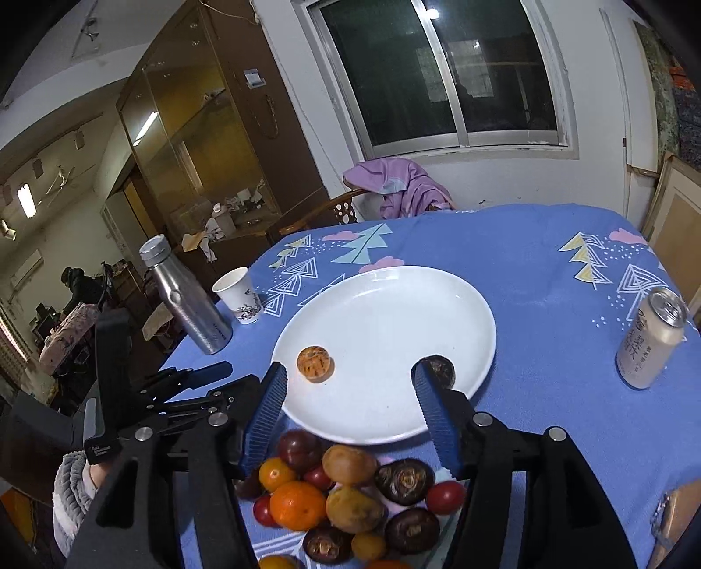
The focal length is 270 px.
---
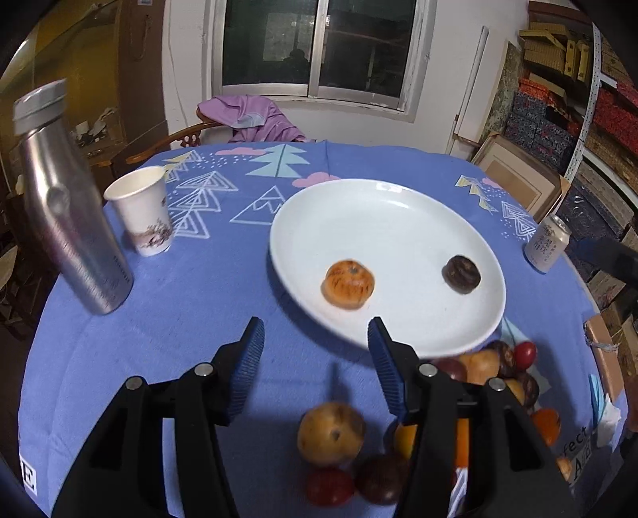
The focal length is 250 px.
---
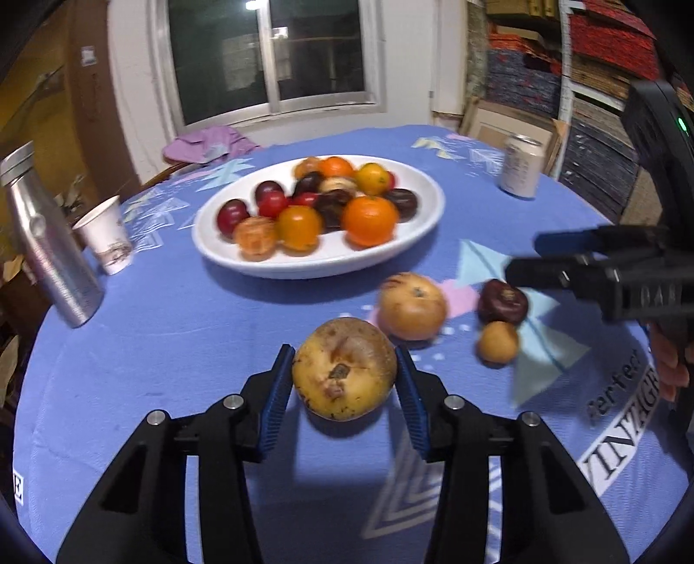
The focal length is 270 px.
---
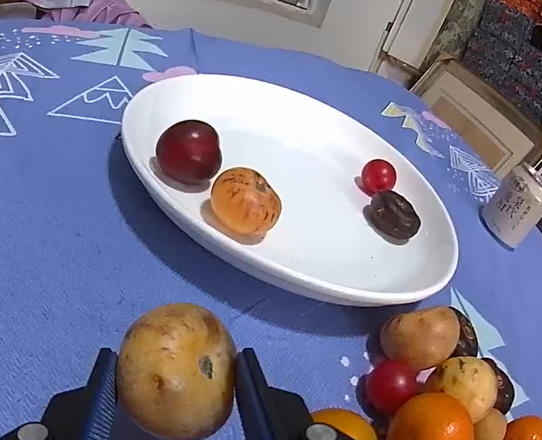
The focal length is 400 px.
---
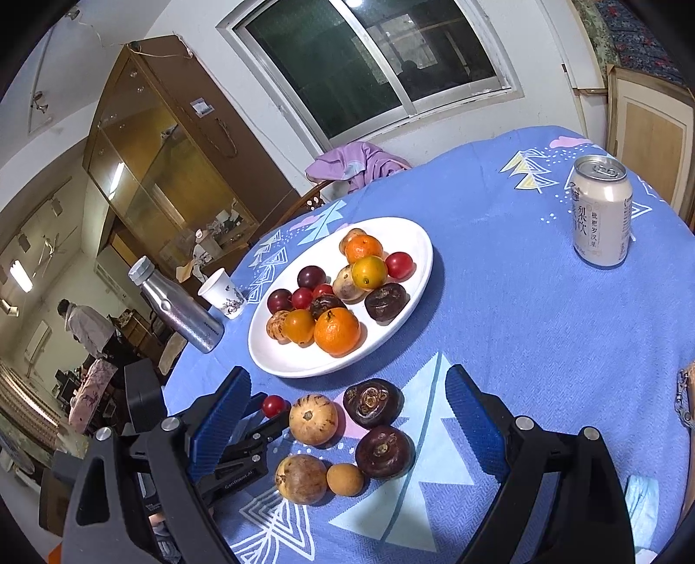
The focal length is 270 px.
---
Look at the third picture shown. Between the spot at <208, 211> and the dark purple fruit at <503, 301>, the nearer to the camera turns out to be the dark purple fruit at <503, 301>.
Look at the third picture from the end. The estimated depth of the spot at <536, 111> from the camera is 857mm.
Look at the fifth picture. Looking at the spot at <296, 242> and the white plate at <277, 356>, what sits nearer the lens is the white plate at <277, 356>.
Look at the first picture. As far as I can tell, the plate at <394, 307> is 359mm from the camera.
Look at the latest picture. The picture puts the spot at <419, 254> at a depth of 290mm.
